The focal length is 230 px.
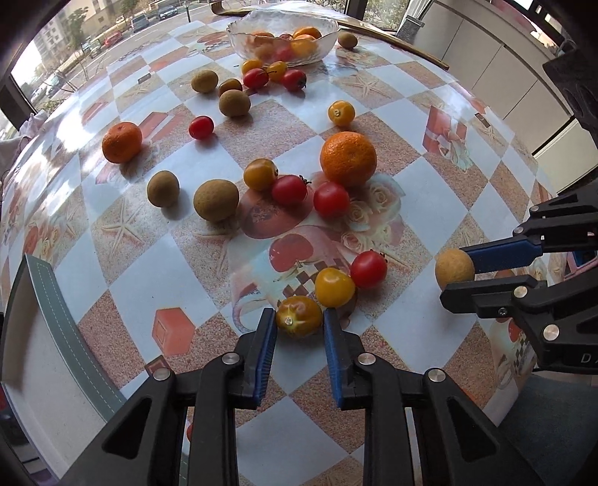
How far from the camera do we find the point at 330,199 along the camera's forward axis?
12.9 cm

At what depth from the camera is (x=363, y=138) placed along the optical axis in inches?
4.95

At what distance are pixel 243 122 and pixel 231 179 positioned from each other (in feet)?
0.20

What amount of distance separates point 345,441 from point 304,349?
0.07 metres

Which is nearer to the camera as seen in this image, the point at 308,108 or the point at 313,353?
the point at 313,353

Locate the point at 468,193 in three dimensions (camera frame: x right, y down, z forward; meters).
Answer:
(0.151, -0.056, 0.162)

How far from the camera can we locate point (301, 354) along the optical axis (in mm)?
122

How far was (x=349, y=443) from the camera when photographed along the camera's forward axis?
4.21 inches

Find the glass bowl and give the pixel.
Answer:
(329, 37)

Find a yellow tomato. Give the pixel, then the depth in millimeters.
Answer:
(299, 316), 111 millimeters

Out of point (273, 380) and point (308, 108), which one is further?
point (308, 108)

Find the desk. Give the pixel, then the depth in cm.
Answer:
(430, 194), 15.6 cm

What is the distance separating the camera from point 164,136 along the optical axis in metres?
0.16

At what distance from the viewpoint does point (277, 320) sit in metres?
0.12

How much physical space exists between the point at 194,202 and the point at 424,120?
22.6 cm

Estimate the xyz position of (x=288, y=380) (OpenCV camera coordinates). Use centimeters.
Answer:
(-0.7, 7.1, 11.8)

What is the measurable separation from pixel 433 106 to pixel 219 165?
0.24 metres

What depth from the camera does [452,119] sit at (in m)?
0.19

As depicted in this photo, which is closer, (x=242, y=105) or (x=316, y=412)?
(x=316, y=412)

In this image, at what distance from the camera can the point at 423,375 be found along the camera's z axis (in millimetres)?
66
